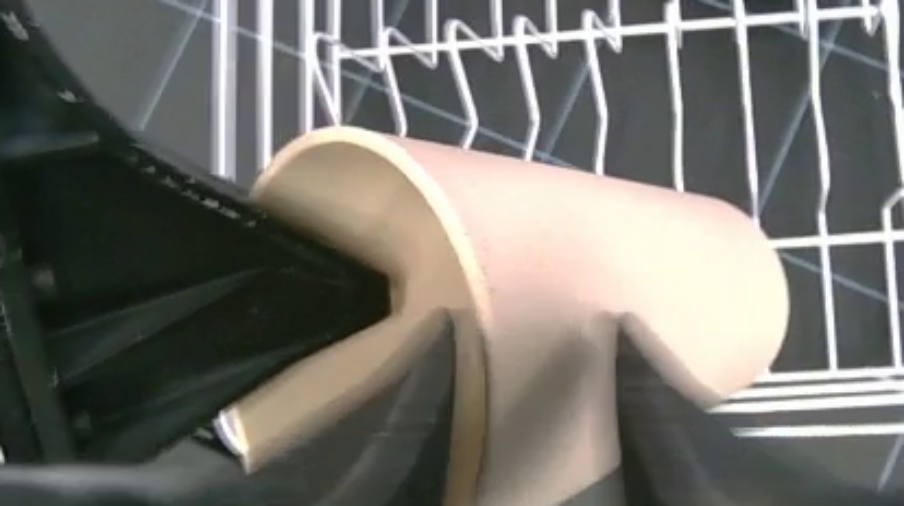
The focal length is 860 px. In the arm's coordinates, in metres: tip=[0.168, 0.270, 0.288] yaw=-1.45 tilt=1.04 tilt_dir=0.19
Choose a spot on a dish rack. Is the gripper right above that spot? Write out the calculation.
Dish rack: at (494, 18)
Spot straight below the gripper: (533, 337)
Gap right in the picture ≈ -0.057 m
Gap up in the picture ≈ 0.178 m
Picture right, in the arm's axes = (cos(yaw), sin(yaw)) = (cos(-1.45), sin(-1.45)) = (0.121, -0.993)
Picture up, in the arm's axes = (-sin(yaw), cos(yaw)) = (0.993, 0.121)
Move = gap right * picture right + gap up * picture up = -0.057 * (0.121, -0.993) + 0.178 * (0.993, 0.121) = (0.170, 0.078) m
Goal = tip + move = (0.168, 0.270) + (0.170, 0.078) = (0.338, 0.348) m
Length of the move = sqrt(0.170^2 + 0.078^2) = 0.187 m
Lined up (within 0.02 m)? 0.187 >= 0.02, so no
